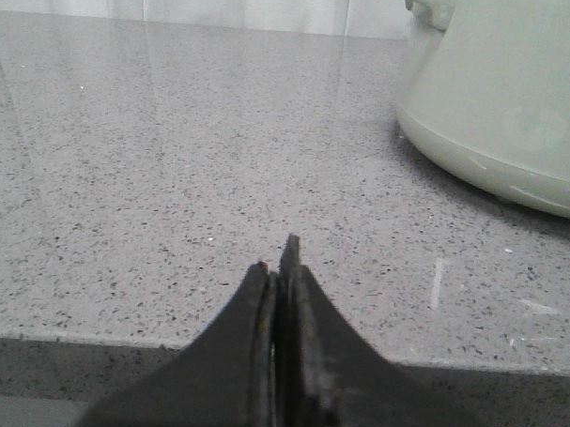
Input: Tell me how far into the scene pixel 186,314 sits, measured from the camera.
(A) 642mm
(B) 355mm
(C) 109mm
(D) 197mm
Output: (D)
Input: Tell me how far into the scene pixel 22,165 sits, measured from the camera.
(A) 297mm
(B) 1415mm
(C) 3087mm
(D) 648mm
Output: (A)
Input: Tell me how far into the scene pixel 272,330 sits, measured from the camera.
(A) 235mm
(B) 108mm
(C) 49mm
(D) 514mm
Output: (B)
Input: Tell me how far into the scene pixel 477,244 sits, measured from the camera.
(A) 170mm
(B) 253mm
Output: (B)
Input: Tell me how far into the scene pixel 257,210 sits, measured from the camera.
(A) 269mm
(B) 141mm
(C) 39mm
(D) 74mm
Output: (A)
Input: Tell me how far into the scene pixel 533,264 sits, measured from the camera.
(A) 242mm
(B) 385mm
(C) 95mm
(D) 152mm
Output: (A)
Input: For this image, determine the depth of pixel 165,392.
(A) 21mm
(B) 62mm
(C) 107mm
(D) 36mm
Output: (B)
Input: Work out how far pixel 477,244 is from pixel 272,330.
(A) 181mm
(B) 344mm
Output: (A)
